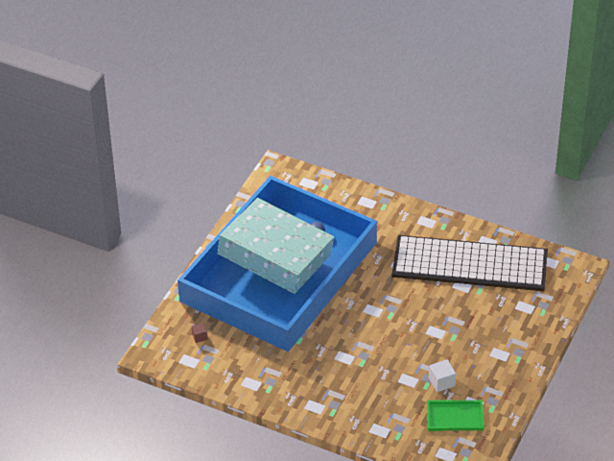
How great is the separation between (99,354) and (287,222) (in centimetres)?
109.6

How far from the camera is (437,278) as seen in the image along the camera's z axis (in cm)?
480.1

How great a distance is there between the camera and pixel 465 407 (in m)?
4.544

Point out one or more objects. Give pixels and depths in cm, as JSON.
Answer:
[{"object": "box", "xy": [275, 245], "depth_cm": 473.7}, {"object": "tray", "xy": [455, 416], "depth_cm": 452.7}]

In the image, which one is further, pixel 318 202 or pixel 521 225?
pixel 521 225

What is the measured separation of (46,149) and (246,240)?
1212mm

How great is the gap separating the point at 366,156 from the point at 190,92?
0.621 m

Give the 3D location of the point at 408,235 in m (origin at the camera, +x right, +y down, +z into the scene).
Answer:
(0.242, 0.013, 4.896)

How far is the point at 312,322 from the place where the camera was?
4.725m

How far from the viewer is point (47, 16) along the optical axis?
6696 mm

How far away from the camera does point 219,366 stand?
463.8 cm

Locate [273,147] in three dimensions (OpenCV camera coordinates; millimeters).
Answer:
(-101, -253, 6256)

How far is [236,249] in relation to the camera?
15.539 ft

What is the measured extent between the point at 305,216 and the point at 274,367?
0.478 metres

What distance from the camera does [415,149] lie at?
6.244 metres

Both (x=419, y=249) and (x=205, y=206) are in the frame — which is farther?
(x=205, y=206)

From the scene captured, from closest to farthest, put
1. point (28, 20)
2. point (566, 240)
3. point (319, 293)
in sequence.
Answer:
point (319, 293) → point (566, 240) → point (28, 20)

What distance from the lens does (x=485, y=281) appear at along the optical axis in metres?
4.790
